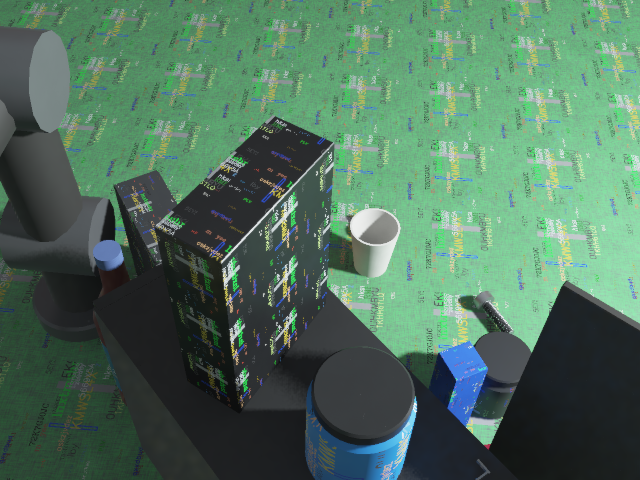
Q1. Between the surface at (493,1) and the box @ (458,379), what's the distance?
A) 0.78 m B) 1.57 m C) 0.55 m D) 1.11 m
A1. D

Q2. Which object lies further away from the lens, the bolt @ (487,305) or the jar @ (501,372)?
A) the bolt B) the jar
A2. A

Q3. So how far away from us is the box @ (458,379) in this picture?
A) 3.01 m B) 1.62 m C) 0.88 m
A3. C

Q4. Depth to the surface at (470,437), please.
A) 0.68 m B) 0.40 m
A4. A

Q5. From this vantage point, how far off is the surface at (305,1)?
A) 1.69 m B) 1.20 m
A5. A

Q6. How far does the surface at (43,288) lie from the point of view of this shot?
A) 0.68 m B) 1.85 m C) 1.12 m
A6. C

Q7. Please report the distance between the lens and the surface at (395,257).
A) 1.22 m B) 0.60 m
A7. A

